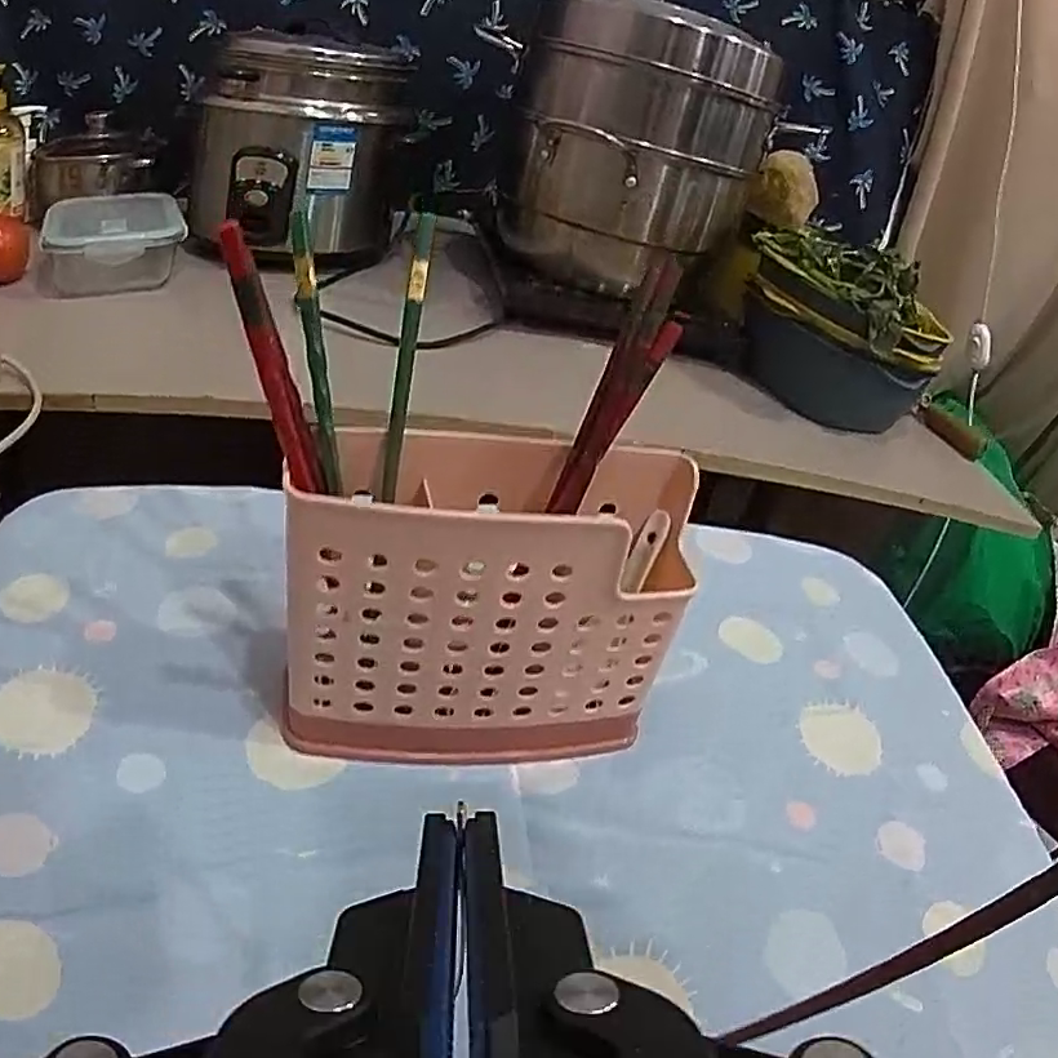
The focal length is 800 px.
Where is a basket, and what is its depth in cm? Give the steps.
Pixel: (454, 626)
Endpoints: (287, 594), (688, 604)
Size in pixels = sqrt((688 - 287)^2 + (604 - 594)^2) = 401 px
Real size: about 17.8 cm
Depth = focal length * real size / size in pixels = 800 * 17.8 / 401 = 35.5 cm
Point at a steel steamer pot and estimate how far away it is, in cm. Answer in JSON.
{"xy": [648, 109], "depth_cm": 62.0}
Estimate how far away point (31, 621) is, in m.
0.413
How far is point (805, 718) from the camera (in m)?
0.453
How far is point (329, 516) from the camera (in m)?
0.295
